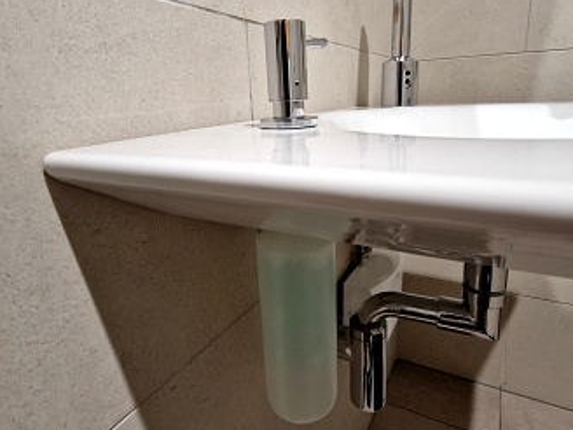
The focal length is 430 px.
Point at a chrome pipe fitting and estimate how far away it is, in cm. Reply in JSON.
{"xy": [425, 312], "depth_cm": 38.8}
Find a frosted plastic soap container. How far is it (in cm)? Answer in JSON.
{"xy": [299, 324], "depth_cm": 33.6}
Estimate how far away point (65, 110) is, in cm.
25.1
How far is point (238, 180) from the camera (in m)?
0.192
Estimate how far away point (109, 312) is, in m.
0.273
